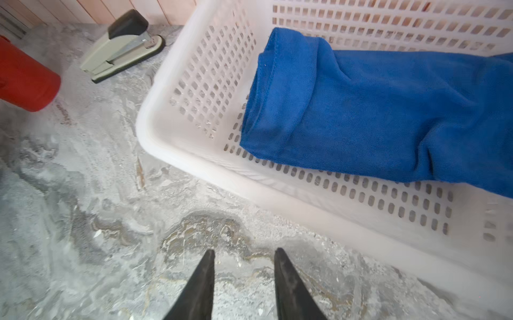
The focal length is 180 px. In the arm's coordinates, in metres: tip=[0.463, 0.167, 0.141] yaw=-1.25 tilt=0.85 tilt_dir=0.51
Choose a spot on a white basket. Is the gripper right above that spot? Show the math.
White basket: pixel (166, 111)
Spot straight below the gripper: (265, 243)
Gap right in the picture ≈ -0.083 m
Gap up in the picture ≈ 0.116 m
Picture right, in the arm's axes = (cos(yaw), sin(yaw)) = (cos(-1.25), sin(-1.25)) = (0.315, -0.949)
Picture up, in the arm's axes = (-sin(yaw), cos(yaw)) = (0.949, 0.315)
Move = gap right · picture right + gap up · picture up = -0.083 · (0.315, -0.949) + 0.116 · (0.949, 0.315) = (0.084, 0.115) m
Target = tip + move = (0.463, 0.167) + (0.084, 0.115) = (0.547, 0.282) m
Distance to move = √(0.084² + 0.115²) = 0.142 m
Lined up (within 0.02 m)? 0.142 ≥ 0.02, so no
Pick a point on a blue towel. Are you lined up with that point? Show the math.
Blue towel: pixel (374, 111)
Spot straight below the gripper: (265, 243)
Gap right in the picture ≈ 0.135 m
Gap up in the picture ≈ 0.134 m
Picture right, in the arm's axes = (cos(yaw), sin(yaw)) = (cos(-1.25), sin(-1.25)) = (0.315, -0.949)
Picture up, in the arm's axes = (-sin(yaw), cos(yaw)) = (0.949, 0.315)
Move = gap right · picture right + gap up · picture up = 0.135 · (0.315, -0.949) + 0.134 · (0.949, 0.315) = (0.170, -0.086) m
Target = tip + move = (0.463, 0.167) + (0.170, -0.086) = (0.633, 0.081) m
Distance to move = √(0.170² + (-0.086)²) = 0.191 m
Lined up (within 0.02 m)? 0.191 ≥ 0.02, so no
